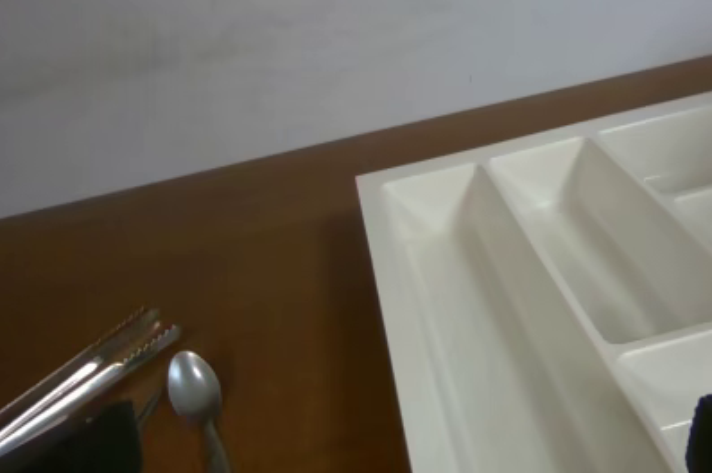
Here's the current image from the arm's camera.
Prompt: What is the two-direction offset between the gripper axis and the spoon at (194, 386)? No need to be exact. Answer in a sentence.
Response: It's 5 inches left and 6 inches down.

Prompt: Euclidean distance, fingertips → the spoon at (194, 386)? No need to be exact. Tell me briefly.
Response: Approximately 10 inches.

